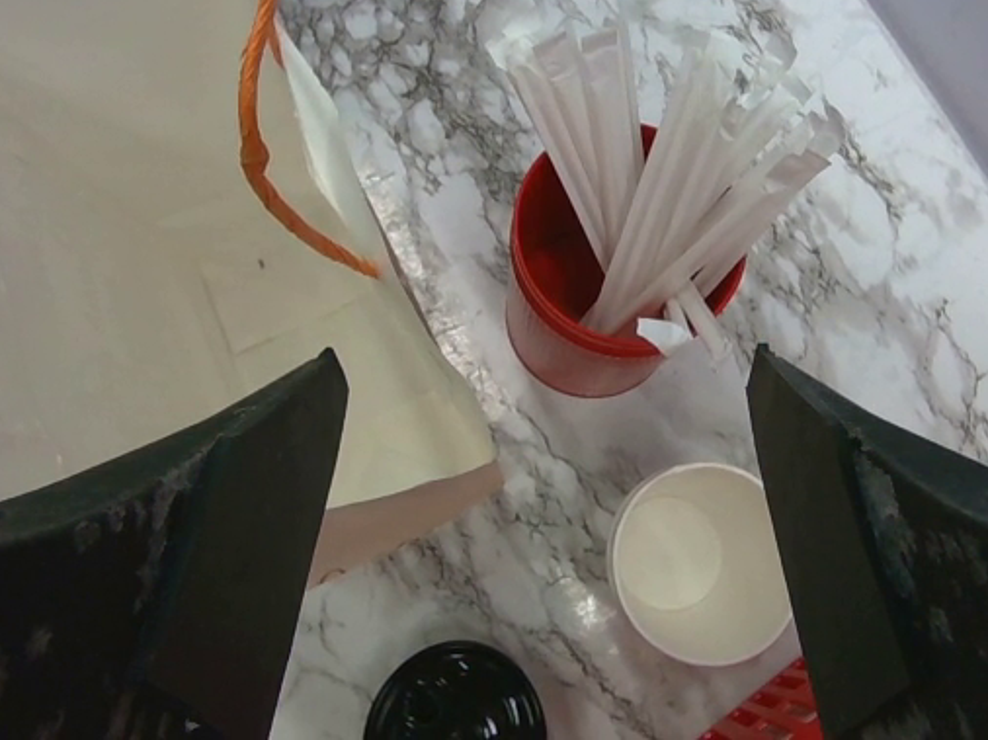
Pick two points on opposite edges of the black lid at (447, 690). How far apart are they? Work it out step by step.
Actual size ~ 7.6 cm
Endpoints: (381, 690), (534, 690)
Apparent size = 534 - 381 = 153 px
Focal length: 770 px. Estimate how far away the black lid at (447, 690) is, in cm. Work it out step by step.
Depth = focal length * actual size / apparent size = 770 * 7.6 / 153 = 38.2 cm
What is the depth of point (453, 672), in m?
0.39
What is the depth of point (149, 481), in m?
0.09
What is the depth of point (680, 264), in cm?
34.3
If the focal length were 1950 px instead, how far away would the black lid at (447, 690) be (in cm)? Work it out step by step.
Depth = focal length * actual size / apparent size = 1950 * 7.6 / 153 = 96.9 cm
